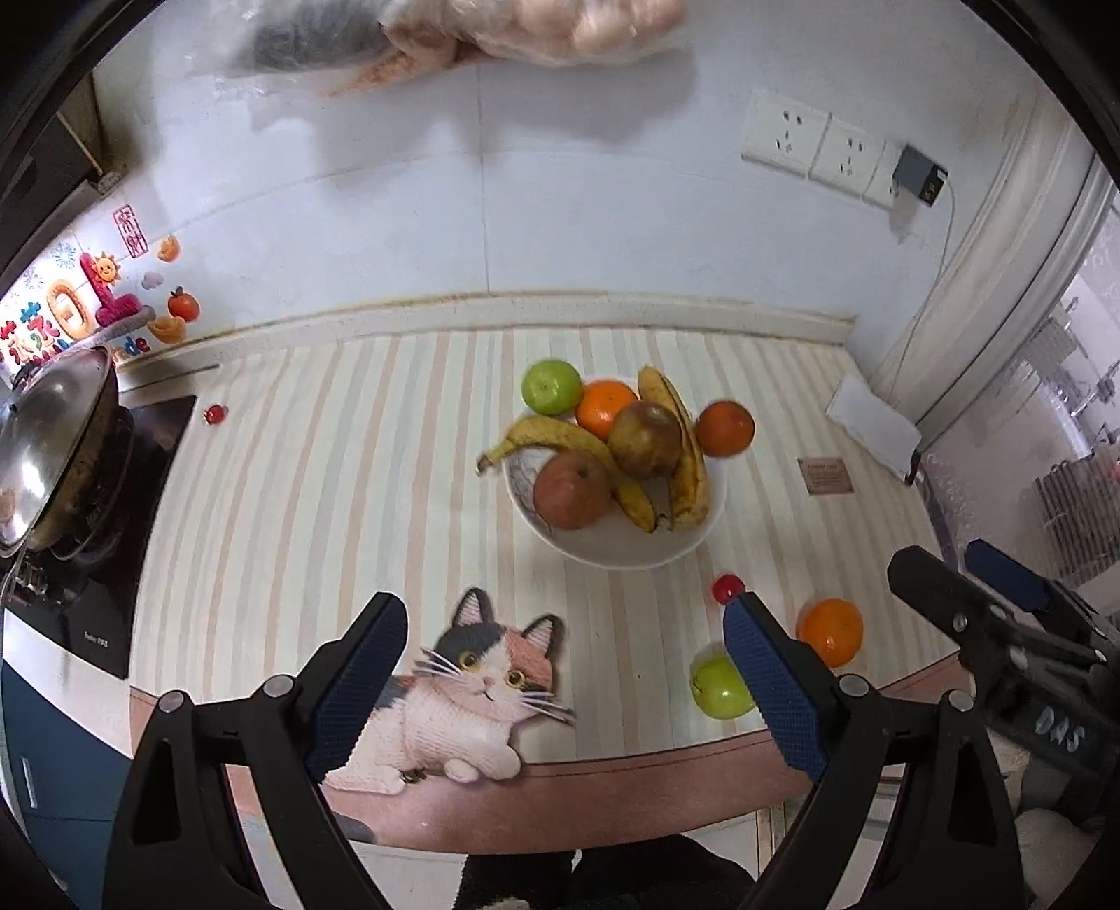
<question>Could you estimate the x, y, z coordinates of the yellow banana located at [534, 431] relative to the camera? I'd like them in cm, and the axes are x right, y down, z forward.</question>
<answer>-2.4, -3.8, 36.8</answer>
